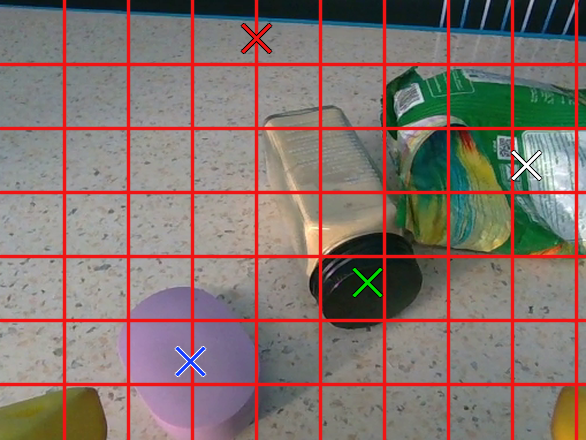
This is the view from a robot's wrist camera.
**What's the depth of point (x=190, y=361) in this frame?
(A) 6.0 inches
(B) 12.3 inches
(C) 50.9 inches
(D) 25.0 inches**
(A)

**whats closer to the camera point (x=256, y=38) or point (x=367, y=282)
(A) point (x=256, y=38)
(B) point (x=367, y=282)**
(B)

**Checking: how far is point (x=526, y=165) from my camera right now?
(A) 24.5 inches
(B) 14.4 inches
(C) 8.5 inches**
(C)

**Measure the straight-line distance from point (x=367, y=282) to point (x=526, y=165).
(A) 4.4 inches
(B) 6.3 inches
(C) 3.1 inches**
(A)

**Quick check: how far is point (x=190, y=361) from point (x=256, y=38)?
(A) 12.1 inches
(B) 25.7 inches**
(A)

